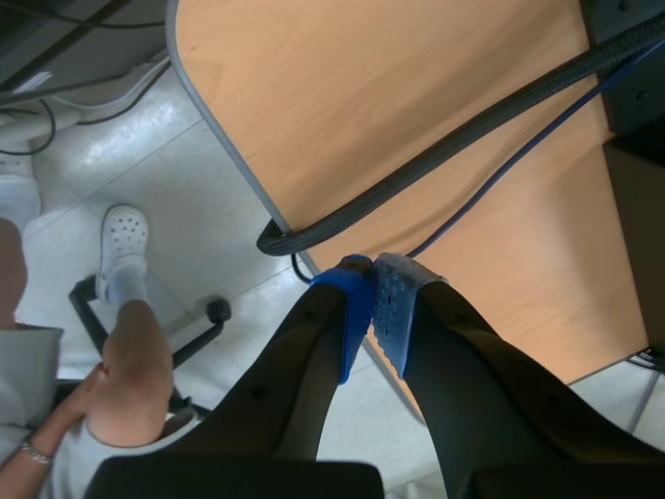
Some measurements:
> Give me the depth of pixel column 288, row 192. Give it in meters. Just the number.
0.303
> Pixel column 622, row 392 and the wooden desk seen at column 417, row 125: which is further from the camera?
pixel column 622, row 392
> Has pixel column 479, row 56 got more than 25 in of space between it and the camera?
No.
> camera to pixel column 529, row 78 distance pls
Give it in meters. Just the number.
0.271
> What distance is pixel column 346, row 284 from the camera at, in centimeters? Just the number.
10.7
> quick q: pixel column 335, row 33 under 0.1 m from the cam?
No.
